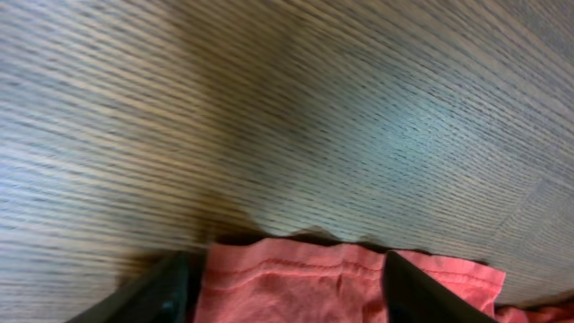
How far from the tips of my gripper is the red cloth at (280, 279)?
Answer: 27 millimetres
